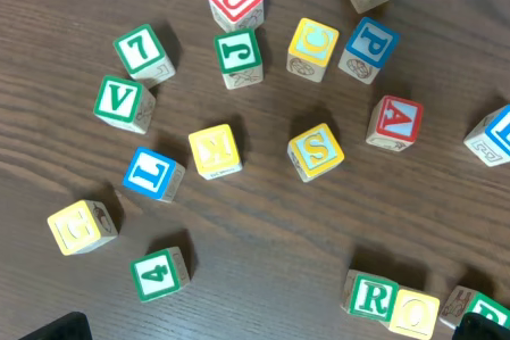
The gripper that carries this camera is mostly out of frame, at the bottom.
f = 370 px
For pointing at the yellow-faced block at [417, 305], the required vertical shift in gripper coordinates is down.
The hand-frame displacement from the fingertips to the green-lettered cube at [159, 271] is 3.0 inches left, 3.2 inches down and 5.4 inches forward.
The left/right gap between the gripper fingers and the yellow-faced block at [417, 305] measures 4.0 inches right.
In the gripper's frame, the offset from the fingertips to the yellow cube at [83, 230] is 5.1 inches left, 2.3 inches down and 5.9 inches forward.
